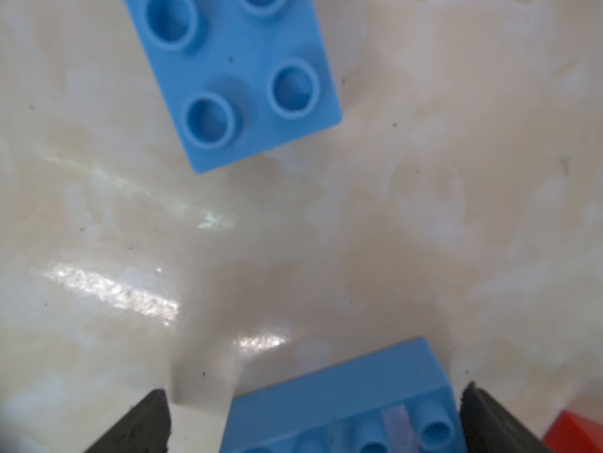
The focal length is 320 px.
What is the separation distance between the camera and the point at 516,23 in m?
0.08

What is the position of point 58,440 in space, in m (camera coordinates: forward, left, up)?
(0.107, 0.078, -0.065)

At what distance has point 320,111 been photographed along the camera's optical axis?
0.06 metres

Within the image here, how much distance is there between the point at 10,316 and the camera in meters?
0.10

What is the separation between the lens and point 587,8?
75 millimetres

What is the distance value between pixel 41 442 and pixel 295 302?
9.4 centimetres

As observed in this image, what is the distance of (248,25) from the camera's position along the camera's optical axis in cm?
6.1

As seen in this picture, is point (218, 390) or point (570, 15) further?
point (218, 390)

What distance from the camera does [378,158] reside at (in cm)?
8.4

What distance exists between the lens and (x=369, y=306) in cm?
9.4

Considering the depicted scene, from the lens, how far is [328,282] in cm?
9.3

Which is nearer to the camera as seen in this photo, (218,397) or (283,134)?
(283,134)

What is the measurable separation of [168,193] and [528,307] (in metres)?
0.11

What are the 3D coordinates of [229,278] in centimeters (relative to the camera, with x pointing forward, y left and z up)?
(9.2, 2.0, -1.4)

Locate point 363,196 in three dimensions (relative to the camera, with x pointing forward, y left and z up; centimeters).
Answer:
(8.6, -1.7, 0.8)

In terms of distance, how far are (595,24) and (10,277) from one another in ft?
0.54

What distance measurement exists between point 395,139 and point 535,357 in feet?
0.27

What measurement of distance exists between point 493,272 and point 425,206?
29 millimetres

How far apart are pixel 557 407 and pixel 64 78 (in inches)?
6.74

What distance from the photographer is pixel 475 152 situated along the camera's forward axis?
0.273ft
